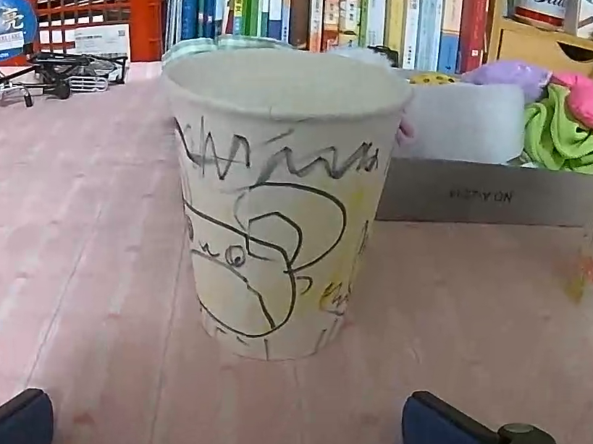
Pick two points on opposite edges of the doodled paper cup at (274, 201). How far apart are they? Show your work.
Actual size ≈ 11.0 cm
Edges: (257, 358), (291, 48)
Size in the image = √((291 - 257)² + (358 - 48)²) = 312 px
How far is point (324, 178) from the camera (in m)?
0.138
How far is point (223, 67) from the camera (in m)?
0.176
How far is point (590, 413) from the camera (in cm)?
15.5
